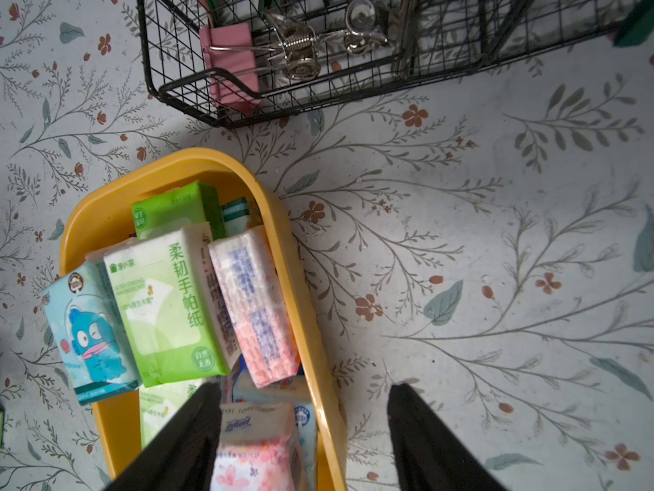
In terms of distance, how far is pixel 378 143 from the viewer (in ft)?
0.65

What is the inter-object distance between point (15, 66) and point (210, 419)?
42.0 centimetres

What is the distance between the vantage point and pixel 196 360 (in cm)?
14.2

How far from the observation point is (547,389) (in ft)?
0.62

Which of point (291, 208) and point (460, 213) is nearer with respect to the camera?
point (460, 213)

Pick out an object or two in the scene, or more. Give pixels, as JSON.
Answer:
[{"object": "wire basket", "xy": [310, 85]}]

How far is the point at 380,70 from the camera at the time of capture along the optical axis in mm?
192

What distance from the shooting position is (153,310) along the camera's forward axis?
14.1 centimetres

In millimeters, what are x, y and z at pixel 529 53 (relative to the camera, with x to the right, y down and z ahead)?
(120, -107, 171)

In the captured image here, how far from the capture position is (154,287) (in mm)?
140

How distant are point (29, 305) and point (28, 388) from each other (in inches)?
3.67

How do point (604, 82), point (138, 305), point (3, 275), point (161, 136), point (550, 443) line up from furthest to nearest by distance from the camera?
point (3, 275) > point (161, 136) > point (550, 443) > point (604, 82) > point (138, 305)

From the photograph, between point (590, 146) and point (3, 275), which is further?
point (3, 275)

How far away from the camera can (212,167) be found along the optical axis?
0.542 ft

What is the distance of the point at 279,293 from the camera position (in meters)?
0.15

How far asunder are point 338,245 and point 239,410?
0.390 ft

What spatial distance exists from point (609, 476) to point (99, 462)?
17.11 inches

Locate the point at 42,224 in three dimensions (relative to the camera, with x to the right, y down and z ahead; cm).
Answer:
(-30.8, -2.1, 27.5)
